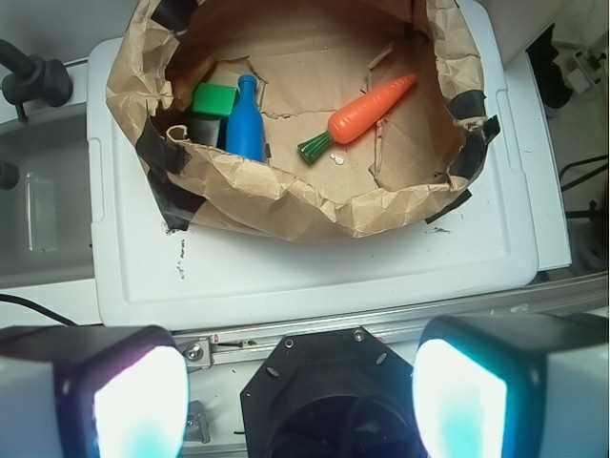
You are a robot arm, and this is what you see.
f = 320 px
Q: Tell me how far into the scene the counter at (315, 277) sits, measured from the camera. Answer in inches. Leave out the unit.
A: 11.3
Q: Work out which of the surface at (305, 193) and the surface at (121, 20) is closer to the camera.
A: surface at (305, 193)
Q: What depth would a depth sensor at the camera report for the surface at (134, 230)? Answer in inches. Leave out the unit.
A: 11.5
